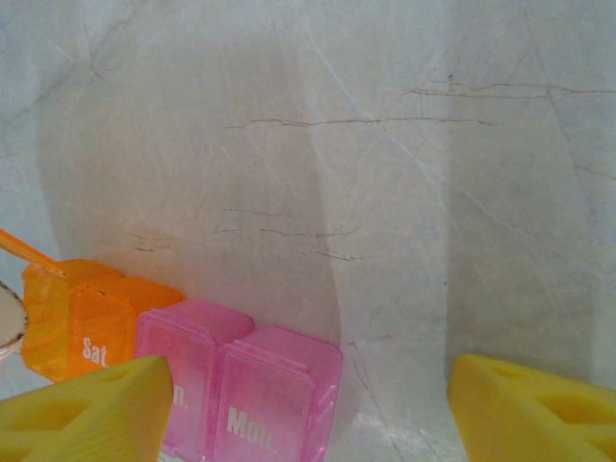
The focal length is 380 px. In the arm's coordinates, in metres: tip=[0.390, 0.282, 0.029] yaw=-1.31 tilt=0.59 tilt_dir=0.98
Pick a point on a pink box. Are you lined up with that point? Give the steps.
Pink box: at (276, 375)
Going straight down, the gripper lands at: (309, 374)
Error right in the image ≈ -0.005 m
Error up in the image ≈ 0.001 m
Image right, in the arm's axes = (cos(yaw), sin(yaw)) = (cos(-1.31), sin(-1.31)) = (0.258, -0.966)
Image up, in the arm's axes = (-sin(yaw), cos(yaw)) = (0.966, 0.258)
Move = error right × image right + error up × image up = -0.005 × (0.258, -0.966) + 0.001 × (0.966, 0.258) = (0.000, 0.005) m
New position = tip + move = (0.390, 0.282) + (0.000, 0.005) = (0.390, 0.287) m
Length of the move = √(0.000² + 0.005²) = 0.005 m
Lined up (within 0.02 m)? 0.005 < 0.02, so yes
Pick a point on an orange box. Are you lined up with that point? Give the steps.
Orange box: at (106, 305)
Going straight down, the gripper lands at: (309, 374)
Error right in the image ≈ -0.063 m
Error up in the image ≈ 0.013 m
Image right, in the arm's axes = (cos(yaw), sin(yaw)) = (cos(-1.31), sin(-1.31)) = (0.258, -0.966)
Image up, in the arm's axes = (-sin(yaw), cos(yaw)) = (0.966, 0.258)
Move = error right × image right + error up × image up = -0.063 × (0.258, -0.966) + 0.013 × (0.966, 0.258) = (-0.004, 0.064) m
New position = tip + move = (0.390, 0.282) + (-0.004, 0.064) = (0.386, 0.346) m
Length of the move = √((-0.004)² + 0.064²) = 0.064 m
Lined up (within 0.02 m)? 0.064 ≥ 0.02, so no
